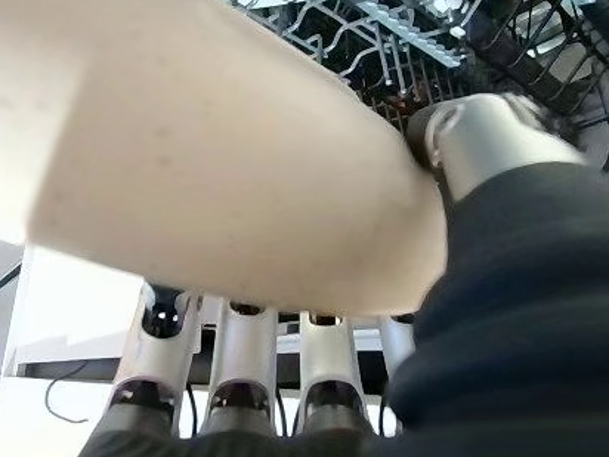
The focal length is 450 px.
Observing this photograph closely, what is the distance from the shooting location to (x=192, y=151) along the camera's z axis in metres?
0.07

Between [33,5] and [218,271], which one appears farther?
[218,271]

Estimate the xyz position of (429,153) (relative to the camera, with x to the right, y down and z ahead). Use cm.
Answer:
(2.4, -1.5, 8.7)

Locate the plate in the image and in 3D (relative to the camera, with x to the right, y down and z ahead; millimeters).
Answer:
(113, 89), at (-27, -20, 61)

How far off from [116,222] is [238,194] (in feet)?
0.07

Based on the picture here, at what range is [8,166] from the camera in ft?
0.20

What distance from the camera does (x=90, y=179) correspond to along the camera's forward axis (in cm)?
6.5

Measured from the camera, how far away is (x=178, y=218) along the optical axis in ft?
0.23

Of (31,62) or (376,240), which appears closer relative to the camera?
(31,62)

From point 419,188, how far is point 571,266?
3.8 cm

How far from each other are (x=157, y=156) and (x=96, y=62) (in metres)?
0.01

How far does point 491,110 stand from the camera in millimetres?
82

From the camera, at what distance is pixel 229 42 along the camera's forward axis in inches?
2.54

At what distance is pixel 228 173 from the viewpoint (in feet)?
0.23

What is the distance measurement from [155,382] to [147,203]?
0.04m

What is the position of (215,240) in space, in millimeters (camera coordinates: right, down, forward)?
(-15, 2, 75)

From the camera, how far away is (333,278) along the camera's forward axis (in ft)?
0.28
